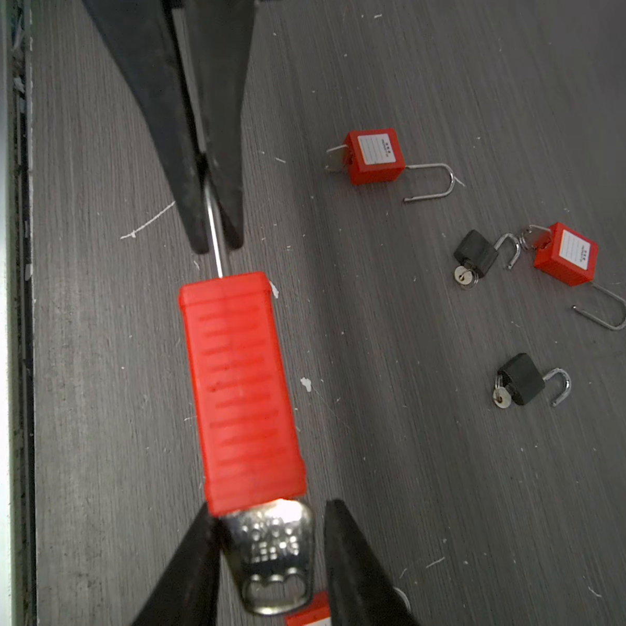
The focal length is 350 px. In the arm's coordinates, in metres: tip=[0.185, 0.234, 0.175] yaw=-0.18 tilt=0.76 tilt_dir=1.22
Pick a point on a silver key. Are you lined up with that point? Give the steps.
Silver key: pixel (274, 546)
Where the gripper would land if lowered straight down: (271, 516)
Gap right in the image ≈ -0.002 m
Gap up in the image ≈ -0.002 m
Image right, in the arm's axes = (cos(yaw), sin(yaw)) = (cos(-0.18), sin(-0.18)) = (0.984, -0.179)
Image up, in the arm's axes = (-sin(yaw), cos(yaw)) = (0.179, 0.984)
Move = gap right × image right + gap up × image up = -0.002 × (0.984, -0.179) + (-0.002) × (0.179, 0.984) = (-0.002, -0.002) m
Goal = tip + move = (0.185, 0.234) + (-0.002, -0.002) = (0.183, 0.232) m
Length of the move = √((-0.002)² + (-0.002)²) = 0.003 m
Lined up (within 0.02 m)? 0.003 < 0.02, so yes
